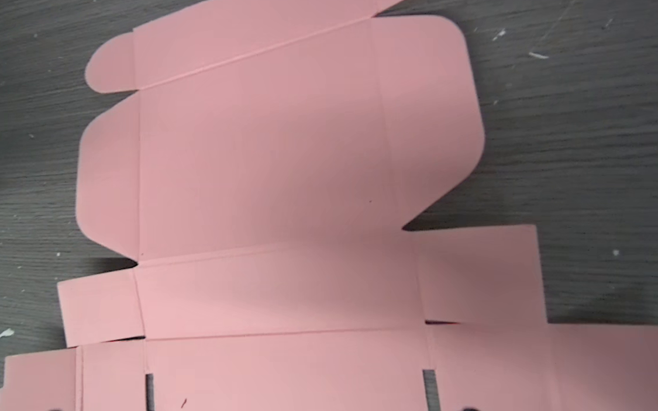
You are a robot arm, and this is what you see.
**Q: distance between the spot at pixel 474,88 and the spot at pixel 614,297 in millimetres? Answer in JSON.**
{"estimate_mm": 94}

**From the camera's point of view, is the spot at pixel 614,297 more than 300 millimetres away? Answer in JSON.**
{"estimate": false}

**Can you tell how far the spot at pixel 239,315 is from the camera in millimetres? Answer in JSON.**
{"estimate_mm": 198}

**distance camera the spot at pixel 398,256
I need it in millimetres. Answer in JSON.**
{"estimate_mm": 187}

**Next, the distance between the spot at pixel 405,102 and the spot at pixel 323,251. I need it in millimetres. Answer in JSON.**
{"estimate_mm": 76}

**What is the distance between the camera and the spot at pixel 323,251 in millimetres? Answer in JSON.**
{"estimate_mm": 194}

